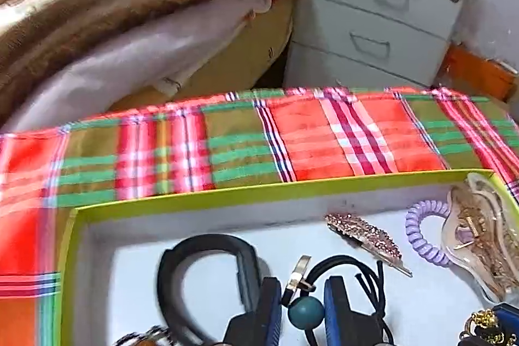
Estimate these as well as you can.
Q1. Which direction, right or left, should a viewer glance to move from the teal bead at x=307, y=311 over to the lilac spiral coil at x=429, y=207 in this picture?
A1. Right.

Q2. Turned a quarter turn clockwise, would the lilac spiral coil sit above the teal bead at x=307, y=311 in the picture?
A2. No.

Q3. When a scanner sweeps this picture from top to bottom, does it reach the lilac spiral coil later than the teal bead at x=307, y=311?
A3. No.

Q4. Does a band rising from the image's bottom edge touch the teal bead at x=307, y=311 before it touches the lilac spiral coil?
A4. Yes.

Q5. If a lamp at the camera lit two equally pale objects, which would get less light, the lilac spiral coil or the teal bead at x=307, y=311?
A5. The lilac spiral coil.

